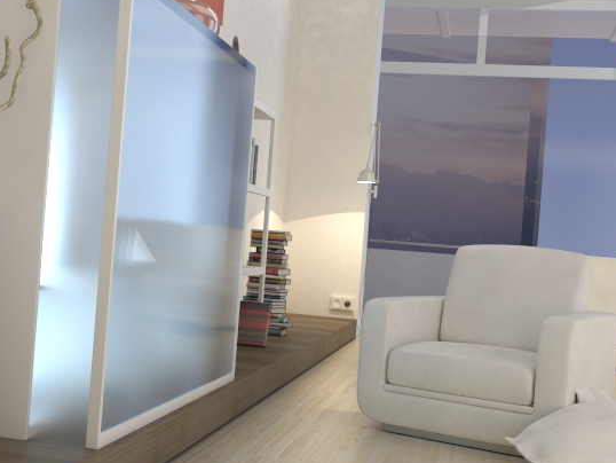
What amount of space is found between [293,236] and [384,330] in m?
4.49

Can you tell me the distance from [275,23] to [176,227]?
4847mm

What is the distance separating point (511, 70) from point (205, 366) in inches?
314

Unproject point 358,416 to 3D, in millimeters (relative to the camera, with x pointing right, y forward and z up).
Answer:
(237, 4835, -871)

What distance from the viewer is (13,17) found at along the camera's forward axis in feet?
9.64

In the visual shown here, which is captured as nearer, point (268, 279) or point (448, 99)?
point (268, 279)

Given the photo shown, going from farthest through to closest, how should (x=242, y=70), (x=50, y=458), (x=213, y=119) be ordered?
(x=242, y=70), (x=213, y=119), (x=50, y=458)

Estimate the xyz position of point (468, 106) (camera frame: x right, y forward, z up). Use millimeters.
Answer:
(2700, 17478, 2120)

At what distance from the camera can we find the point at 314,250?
891cm

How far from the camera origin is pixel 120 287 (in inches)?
117

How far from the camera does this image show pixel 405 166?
16861mm

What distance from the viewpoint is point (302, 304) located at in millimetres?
8922

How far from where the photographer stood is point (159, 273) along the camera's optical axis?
131 inches

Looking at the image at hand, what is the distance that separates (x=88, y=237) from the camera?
2892 millimetres

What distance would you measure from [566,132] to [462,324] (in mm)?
6715

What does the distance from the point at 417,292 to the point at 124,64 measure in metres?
9.81

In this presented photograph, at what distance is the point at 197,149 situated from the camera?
3671mm

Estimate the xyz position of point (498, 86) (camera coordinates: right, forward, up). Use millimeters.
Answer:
(3249, 17786, 2486)

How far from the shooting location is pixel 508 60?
60.5 ft

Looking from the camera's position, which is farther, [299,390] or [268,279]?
[268,279]

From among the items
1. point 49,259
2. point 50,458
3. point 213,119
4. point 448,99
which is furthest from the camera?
point 448,99

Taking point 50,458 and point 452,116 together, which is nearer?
point 50,458

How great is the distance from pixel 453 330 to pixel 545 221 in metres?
6.52
